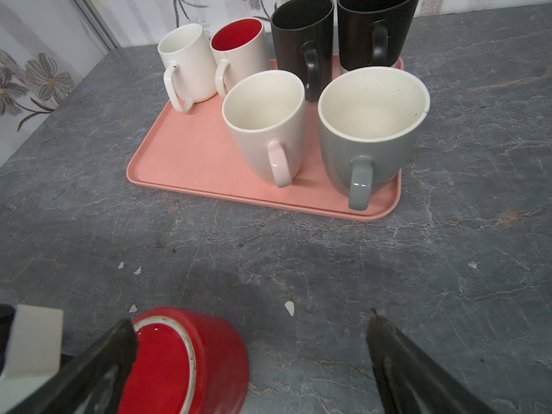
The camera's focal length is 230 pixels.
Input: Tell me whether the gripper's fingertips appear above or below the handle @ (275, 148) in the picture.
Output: below
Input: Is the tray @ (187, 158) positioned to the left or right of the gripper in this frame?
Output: left
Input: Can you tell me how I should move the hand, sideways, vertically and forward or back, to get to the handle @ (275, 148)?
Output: right 1.0 inches; up 1.2 inches; forward 5.6 inches
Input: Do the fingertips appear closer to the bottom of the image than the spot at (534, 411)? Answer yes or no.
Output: no
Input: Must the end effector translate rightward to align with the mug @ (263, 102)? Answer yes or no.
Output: yes
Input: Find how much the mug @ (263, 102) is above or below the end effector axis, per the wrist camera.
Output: up 2.4 inches
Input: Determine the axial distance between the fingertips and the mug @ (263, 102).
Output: 8.5 inches
